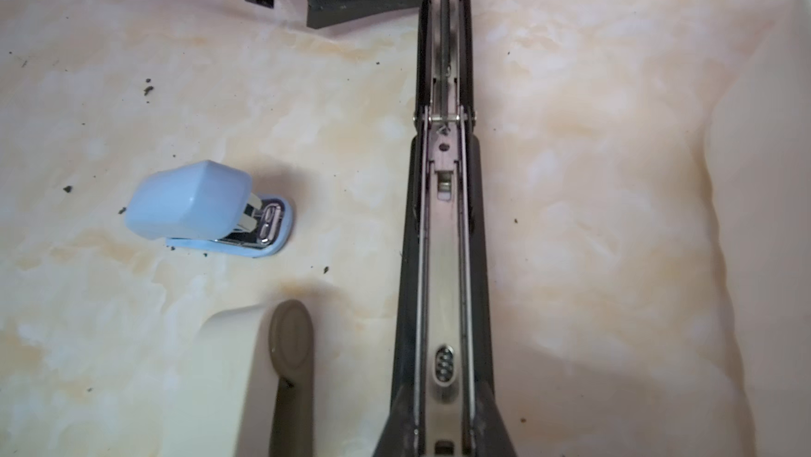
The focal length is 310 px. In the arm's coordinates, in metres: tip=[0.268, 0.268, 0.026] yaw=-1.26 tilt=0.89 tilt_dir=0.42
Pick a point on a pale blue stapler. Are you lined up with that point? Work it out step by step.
Pale blue stapler: at (195, 204)
Where the gripper would land if lowered straight down: (437, 401)
Gap right in the image ≈ -0.081 m
Gap up in the image ≈ 0.058 m
Image right, in the arm's axes = (cos(yaw), sin(yaw)) = (cos(-1.26), sin(-1.26)) = (0.306, -0.952)
Image up, in the arm's axes = (-sin(yaw), cos(yaw)) = (0.952, 0.306)
Move = gap right · image right + gap up · image up = -0.081 · (0.306, -0.952) + 0.058 · (0.952, 0.306) = (0.030, 0.095) m
Target = tip + move = (0.268, 0.268) + (0.030, 0.095) = (0.298, 0.363) m
Length of the move = √(0.030² + 0.095²) = 0.100 m
Lined up (within 0.02 m)? 0.100 ≥ 0.02, so no
